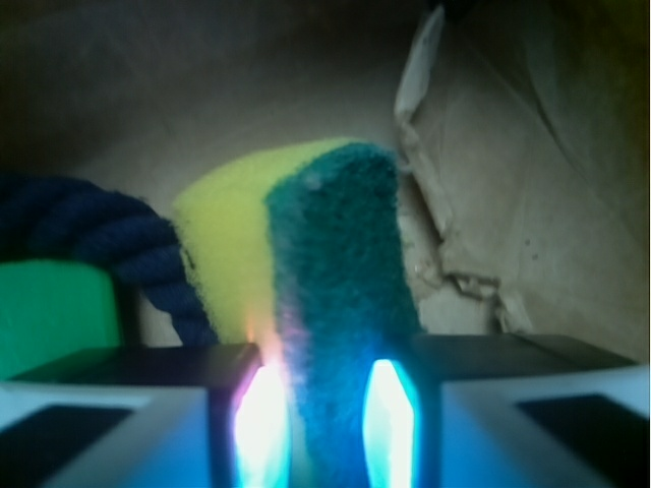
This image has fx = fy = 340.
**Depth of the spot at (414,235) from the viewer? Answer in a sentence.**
It's 8.5cm away.

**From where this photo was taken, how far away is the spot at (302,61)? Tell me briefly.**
Looks like 10.1cm.

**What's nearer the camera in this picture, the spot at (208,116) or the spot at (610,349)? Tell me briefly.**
Should be the spot at (610,349).

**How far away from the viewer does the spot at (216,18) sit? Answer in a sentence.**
The camera is 8.8cm from the spot at (216,18).

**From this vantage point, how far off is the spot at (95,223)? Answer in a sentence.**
I'd say 7.8cm.

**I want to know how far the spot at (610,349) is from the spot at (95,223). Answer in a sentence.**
It comes to 12.9cm.

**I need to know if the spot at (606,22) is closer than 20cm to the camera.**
yep

